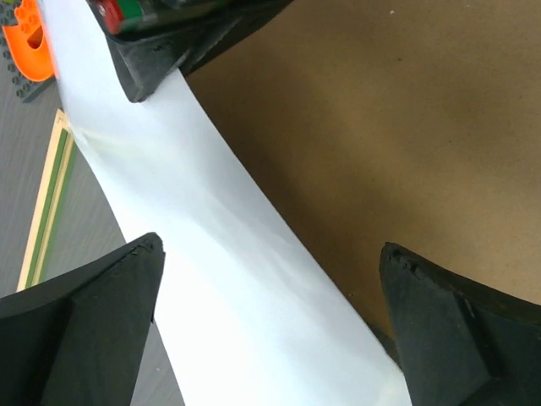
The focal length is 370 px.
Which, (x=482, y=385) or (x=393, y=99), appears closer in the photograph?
(x=482, y=385)

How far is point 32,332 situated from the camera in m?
0.071

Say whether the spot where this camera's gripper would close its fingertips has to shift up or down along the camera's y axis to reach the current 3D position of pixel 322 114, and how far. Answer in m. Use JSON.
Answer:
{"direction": "up", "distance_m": 0.082}

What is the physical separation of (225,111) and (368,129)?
0.120 m

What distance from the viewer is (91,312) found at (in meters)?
0.093

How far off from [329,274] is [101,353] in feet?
0.663

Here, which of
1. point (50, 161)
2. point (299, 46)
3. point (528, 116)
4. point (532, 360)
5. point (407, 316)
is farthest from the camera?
point (50, 161)

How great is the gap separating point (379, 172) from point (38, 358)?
0.714 feet

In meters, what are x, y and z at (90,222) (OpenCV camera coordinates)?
(-0.206, 0.022, 0.421)

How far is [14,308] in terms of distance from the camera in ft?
0.251

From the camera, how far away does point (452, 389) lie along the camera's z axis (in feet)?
0.284

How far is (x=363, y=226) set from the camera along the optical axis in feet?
0.847

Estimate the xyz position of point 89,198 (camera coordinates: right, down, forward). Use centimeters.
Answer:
(-20.4, -0.5, 41.4)

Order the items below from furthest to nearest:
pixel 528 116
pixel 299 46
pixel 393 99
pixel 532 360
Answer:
pixel 299 46, pixel 393 99, pixel 528 116, pixel 532 360

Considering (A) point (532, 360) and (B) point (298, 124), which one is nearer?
(A) point (532, 360)

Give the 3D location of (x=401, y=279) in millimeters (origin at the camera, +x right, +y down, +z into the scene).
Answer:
(44, 26, 122)

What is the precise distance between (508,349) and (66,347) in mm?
91

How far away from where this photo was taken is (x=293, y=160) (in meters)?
0.277

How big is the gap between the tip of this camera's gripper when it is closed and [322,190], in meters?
0.129

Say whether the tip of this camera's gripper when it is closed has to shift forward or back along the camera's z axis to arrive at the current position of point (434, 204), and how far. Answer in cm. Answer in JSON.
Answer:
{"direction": "forward", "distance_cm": 8.3}

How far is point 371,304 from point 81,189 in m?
0.339

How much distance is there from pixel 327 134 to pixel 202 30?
0.180 meters

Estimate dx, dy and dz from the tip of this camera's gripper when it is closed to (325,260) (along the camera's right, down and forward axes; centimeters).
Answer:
(4.1, 2.5, 12.9)

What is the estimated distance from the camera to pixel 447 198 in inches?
8.95

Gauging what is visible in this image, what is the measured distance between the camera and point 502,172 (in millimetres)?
210

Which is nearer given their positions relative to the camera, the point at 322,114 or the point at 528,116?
the point at 528,116

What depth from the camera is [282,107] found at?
0.902 feet
